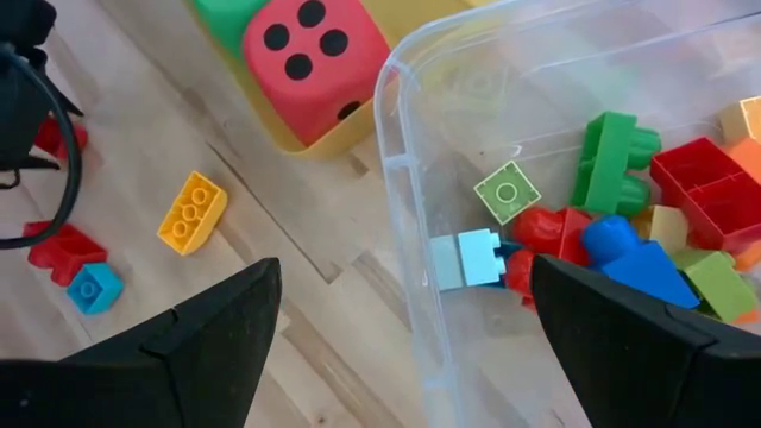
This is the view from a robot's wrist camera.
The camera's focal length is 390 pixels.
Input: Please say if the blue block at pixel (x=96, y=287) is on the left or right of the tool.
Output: From what I can see, left.
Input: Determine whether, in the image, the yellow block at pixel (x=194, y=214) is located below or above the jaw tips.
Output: In the image, the yellow block at pixel (x=194, y=214) is above the jaw tips.
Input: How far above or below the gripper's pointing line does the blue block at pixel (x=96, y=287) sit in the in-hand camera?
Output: Around 12.3 cm down, I think.
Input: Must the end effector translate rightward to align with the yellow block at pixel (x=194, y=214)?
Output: No.
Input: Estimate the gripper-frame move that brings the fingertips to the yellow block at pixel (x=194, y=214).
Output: You'd move 16.5 cm left, 5.9 cm down and 20.7 cm forward.
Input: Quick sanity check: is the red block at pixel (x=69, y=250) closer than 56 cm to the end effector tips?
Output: Yes.
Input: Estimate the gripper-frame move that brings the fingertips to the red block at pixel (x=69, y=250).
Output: In the end effector's own frame, reaching the red block at pixel (x=69, y=250) takes a move of 28.0 cm left, 9.2 cm down and 20.5 cm forward.
